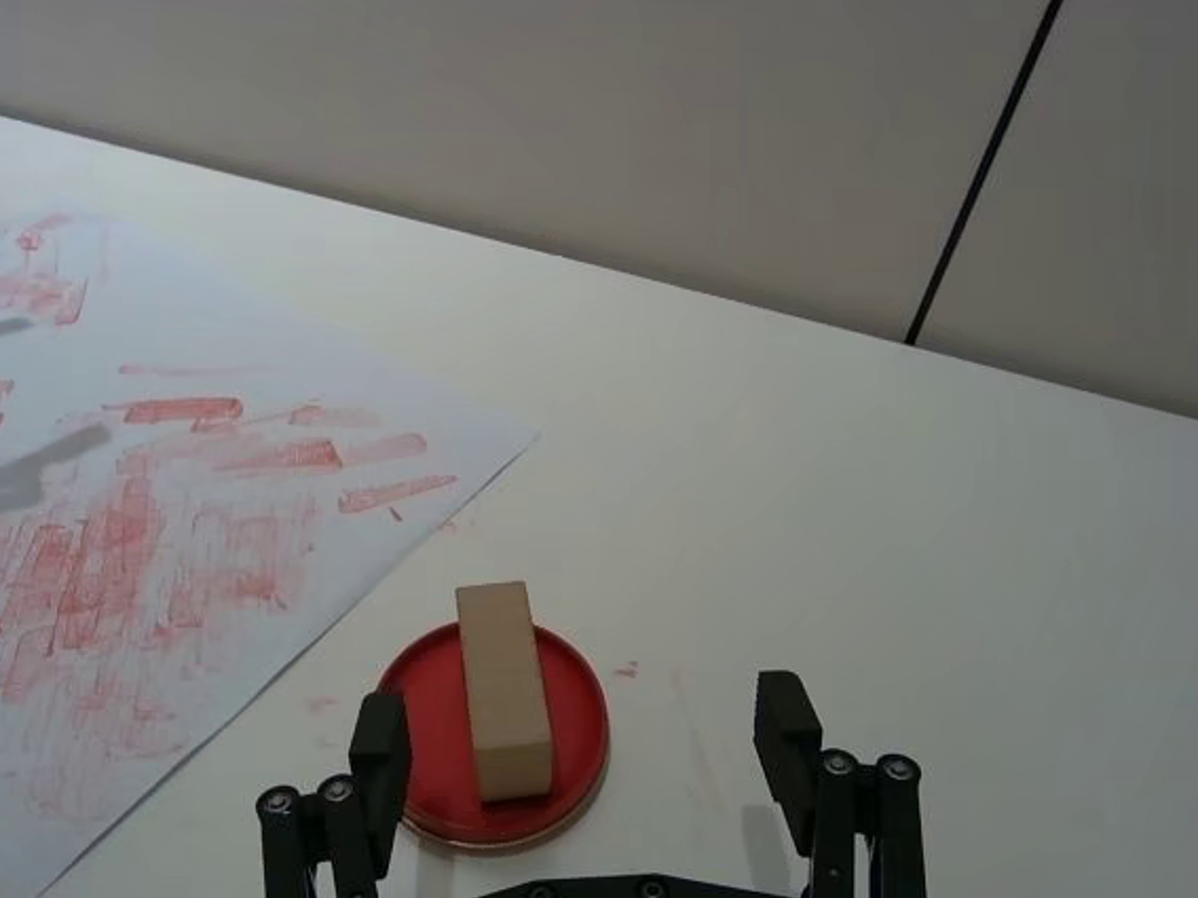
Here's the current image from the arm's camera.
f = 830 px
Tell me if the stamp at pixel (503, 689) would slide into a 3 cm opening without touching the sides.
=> yep
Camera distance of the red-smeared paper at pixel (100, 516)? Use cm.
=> The camera is 26.9 cm from the red-smeared paper at pixel (100, 516).
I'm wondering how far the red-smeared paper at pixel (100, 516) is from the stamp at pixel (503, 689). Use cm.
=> Around 15.8 cm.
